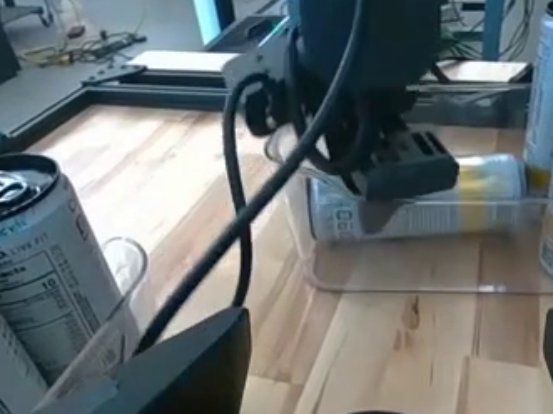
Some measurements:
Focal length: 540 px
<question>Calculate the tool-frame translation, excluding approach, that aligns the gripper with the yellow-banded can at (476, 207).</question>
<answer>right: 6.7 cm and down: 4.4 cm</answer>
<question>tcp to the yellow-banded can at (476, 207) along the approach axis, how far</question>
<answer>23.9 cm</answer>
